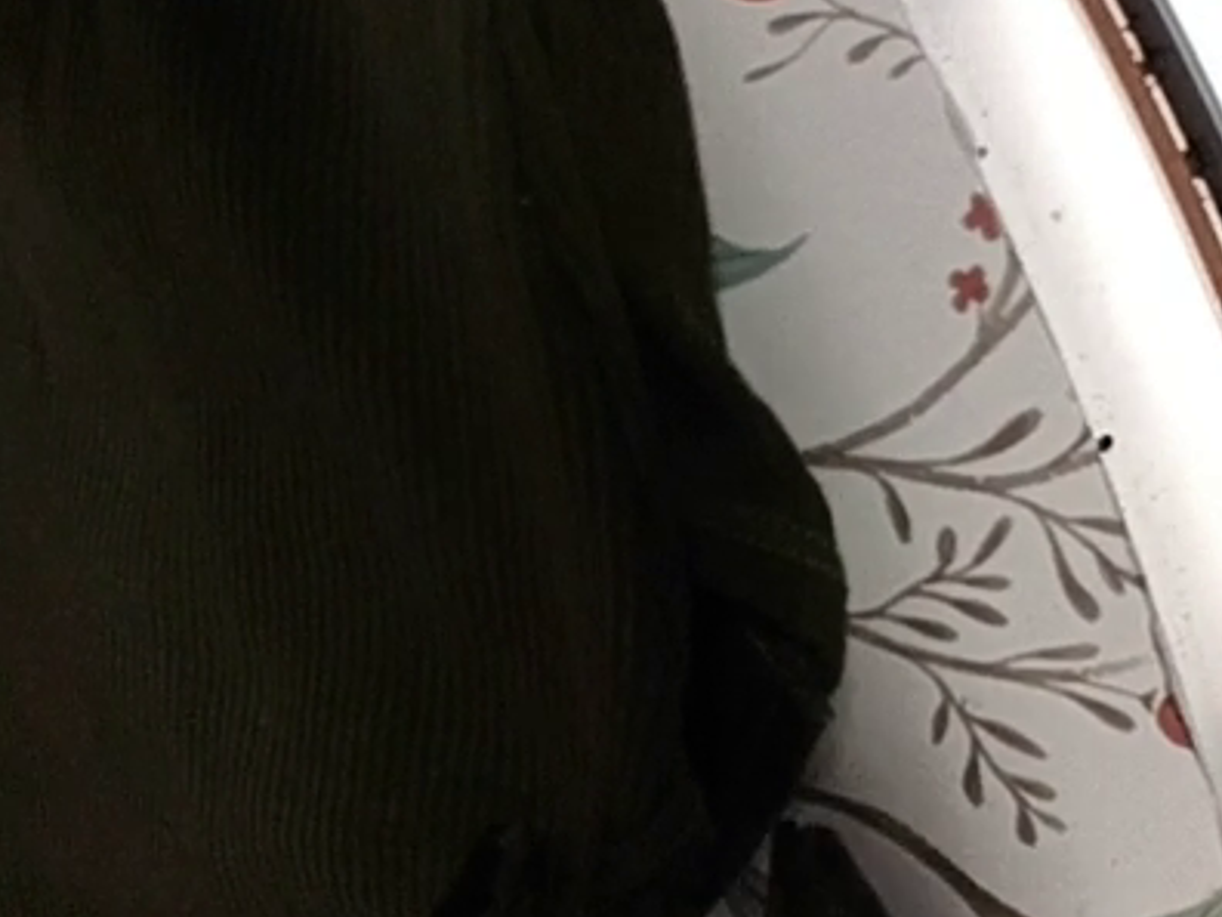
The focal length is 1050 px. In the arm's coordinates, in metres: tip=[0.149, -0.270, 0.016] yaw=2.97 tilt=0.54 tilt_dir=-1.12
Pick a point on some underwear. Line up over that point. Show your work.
Underwear: pixel (263, 384)
Spot straight below the gripper: (676, 850)
Gap right in the picture: about -0.047 m
Gap up in the picture: about 0.047 m
Picture right, in the arm's axes = (cos(yaw), sin(yaw)) = (cos(2.97), sin(2.97)) = (-0.985, 0.171)
Picture up, in the arm's axes = (-sin(yaw), cos(yaw)) = (-0.171, -0.985)
Move = gap right * picture right + gap up * picture up = -0.047 * (-0.985, 0.171) + 0.047 * (-0.171, -0.985) = (0.038, -0.054) m
Target = tip + move = (0.149, -0.270) + (0.038, -0.054) = (0.187, -0.324) m
Length of the move = sqrt(0.038^2 + (-0.054)^2) = 0.066 m
Already lined up (within 0.02 m)? 0.066 >= 0.02, so no
